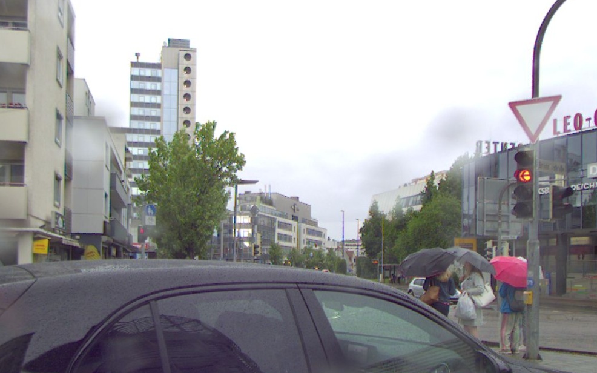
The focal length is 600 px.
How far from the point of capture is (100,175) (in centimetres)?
3182

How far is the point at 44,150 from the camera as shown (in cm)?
2441

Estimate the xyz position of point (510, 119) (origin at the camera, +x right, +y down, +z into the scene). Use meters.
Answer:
(3.52, -1.05, 10.65)

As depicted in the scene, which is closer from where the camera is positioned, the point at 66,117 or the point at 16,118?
the point at 16,118

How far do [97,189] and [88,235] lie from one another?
8.08ft

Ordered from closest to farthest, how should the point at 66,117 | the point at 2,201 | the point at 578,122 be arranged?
the point at 578,122
the point at 2,201
the point at 66,117

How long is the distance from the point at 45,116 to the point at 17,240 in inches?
231

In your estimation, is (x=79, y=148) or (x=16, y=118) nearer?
(x=16, y=118)

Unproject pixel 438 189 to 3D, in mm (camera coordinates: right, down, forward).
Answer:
(17395, 505, 77598)

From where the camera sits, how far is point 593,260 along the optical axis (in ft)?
159

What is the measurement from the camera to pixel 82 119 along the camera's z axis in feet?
104

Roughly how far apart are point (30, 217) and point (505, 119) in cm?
1777

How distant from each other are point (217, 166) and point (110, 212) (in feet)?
37.7

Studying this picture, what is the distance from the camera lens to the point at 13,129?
2118 cm

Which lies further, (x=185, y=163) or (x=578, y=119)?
(x=185, y=163)

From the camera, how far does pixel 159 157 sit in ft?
101

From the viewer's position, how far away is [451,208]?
2771 inches

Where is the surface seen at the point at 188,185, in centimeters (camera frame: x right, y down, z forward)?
(-572, -2, 3057)

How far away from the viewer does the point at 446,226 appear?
6938cm

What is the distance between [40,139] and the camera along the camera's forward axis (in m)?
23.6

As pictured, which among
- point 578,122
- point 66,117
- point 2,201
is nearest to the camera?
point 578,122

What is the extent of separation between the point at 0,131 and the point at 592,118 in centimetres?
1897

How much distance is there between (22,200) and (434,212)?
5437cm
